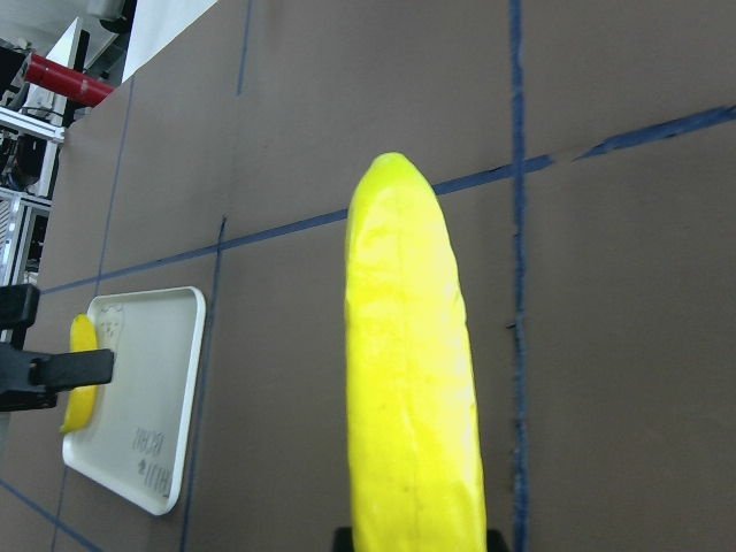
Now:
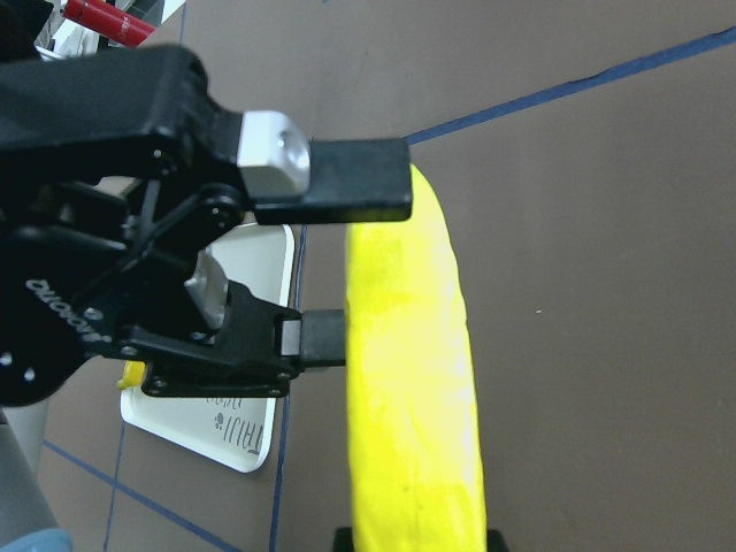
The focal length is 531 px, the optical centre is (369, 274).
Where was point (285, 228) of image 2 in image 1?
[196, 293]
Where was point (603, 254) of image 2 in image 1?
hidden
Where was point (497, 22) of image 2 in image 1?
[355, 136]
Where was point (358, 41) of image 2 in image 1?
[260, 135]
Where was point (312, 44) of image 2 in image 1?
[227, 131]
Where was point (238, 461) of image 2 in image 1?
[154, 505]
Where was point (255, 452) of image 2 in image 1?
[167, 496]
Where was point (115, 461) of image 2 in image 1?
[57, 502]
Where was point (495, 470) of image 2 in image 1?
[336, 517]
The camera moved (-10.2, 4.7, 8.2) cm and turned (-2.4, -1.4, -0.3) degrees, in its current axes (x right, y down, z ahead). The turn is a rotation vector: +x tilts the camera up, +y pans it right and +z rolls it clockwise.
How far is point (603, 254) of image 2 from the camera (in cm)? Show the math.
In image 1: hidden, so can't triangulate
Depth ≈ 33.0 cm
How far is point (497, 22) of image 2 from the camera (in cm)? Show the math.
In image 1: (355, 136)
Lens distortion: small
Corrected for the turn = (355, 136) rotated by (2.4, 1.4, 0.3) degrees = (369, 112)
Disparity in x = 369 − 497 = -128 px
Pixels from centre = 369 − 369 = 0 px
Depth = (focal length × move right − pixels from centre × move ahead) / disparity = (531 × (-10.2) − 0 × 8.2) / (-128) = (-5416.2 − 0) / (-128) = -5416.2 / (-128) = 42.3 cm
